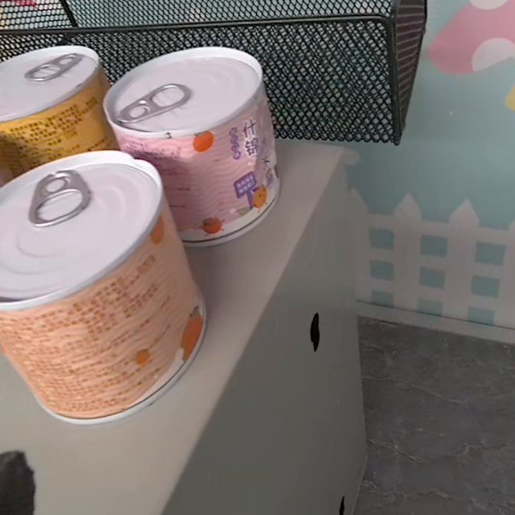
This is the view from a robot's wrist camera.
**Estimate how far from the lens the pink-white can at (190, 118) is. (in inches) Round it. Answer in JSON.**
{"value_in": 9}

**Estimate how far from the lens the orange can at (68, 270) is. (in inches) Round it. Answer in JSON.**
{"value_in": 6}

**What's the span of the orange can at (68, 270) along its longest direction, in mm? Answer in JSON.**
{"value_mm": 96}

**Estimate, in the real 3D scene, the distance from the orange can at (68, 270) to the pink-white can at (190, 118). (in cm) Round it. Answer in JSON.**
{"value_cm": 8}

